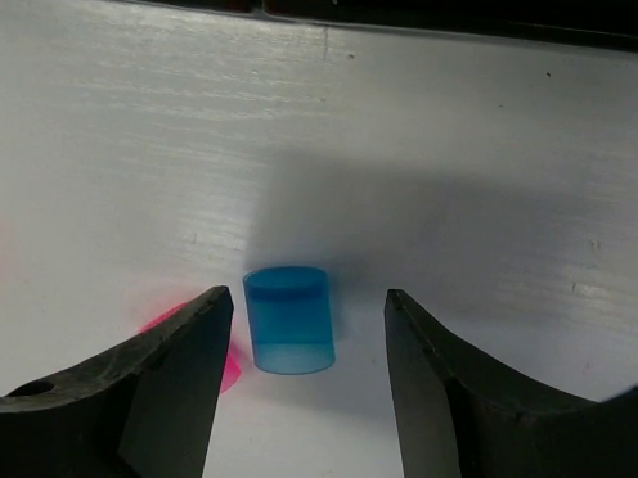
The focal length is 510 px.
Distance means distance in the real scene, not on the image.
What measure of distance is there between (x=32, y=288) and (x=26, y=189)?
0.121ft

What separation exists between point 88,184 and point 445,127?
110 mm

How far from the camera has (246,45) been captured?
0.449 ft

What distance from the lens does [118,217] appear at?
0.16 m

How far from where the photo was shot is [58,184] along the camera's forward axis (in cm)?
16.0

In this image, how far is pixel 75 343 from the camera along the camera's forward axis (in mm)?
183

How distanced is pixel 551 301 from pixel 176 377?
0.371ft

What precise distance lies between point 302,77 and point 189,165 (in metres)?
0.04

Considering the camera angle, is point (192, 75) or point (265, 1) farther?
point (192, 75)

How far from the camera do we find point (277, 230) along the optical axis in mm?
156

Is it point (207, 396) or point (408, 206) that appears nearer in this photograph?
point (207, 396)

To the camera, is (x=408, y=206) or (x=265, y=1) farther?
(x=408, y=206)

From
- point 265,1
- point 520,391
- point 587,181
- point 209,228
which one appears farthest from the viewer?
point 209,228

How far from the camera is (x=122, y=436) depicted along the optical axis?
73 millimetres

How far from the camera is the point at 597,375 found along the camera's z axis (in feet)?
0.53

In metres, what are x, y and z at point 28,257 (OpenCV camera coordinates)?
(-0.099, 0.006, 0.172)

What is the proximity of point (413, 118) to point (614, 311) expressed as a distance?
0.281 feet

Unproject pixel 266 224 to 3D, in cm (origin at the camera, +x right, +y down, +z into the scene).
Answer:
(-1.6, -0.5, 15.6)

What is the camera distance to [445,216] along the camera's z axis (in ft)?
0.48

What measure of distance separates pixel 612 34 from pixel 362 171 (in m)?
0.07

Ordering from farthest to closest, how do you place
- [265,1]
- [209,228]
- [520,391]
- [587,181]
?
[209,228]
[587,181]
[265,1]
[520,391]

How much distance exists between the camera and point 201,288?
16.8 cm

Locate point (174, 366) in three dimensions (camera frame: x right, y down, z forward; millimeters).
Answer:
(-28, 24, 96)
